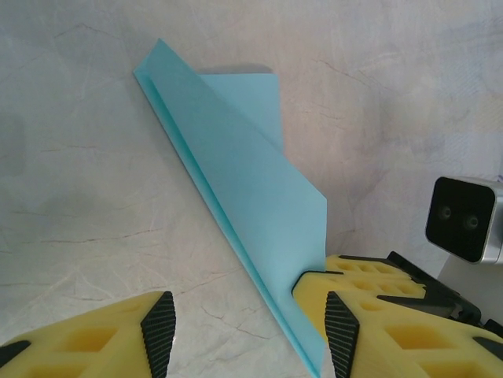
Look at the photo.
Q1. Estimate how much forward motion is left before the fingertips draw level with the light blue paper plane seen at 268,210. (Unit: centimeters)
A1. Something like 5.9 cm.

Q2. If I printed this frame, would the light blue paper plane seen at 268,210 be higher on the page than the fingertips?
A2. Yes.

